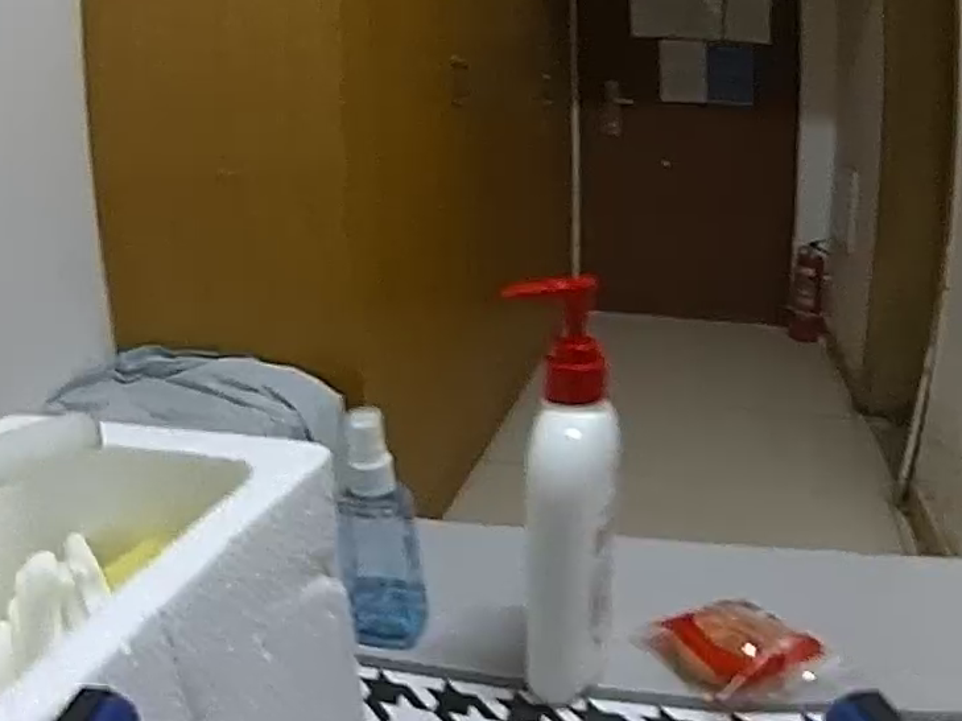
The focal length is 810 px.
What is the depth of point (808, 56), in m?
3.137
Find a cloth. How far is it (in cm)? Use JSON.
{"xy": [159, 388], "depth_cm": 146.6}
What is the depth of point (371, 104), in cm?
140.5
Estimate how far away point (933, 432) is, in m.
1.858
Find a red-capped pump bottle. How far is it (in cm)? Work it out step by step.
Location: (577, 441)
Edge pixels: (526, 492), (615, 486)
Apparent span = √((615 - 526)² + (492 - 486)²) = 89 px
Real span ≈ 3.9 cm
Depth = focal length × real span / apparent span = 810 × 3.9 / 89 = 35.5 cm
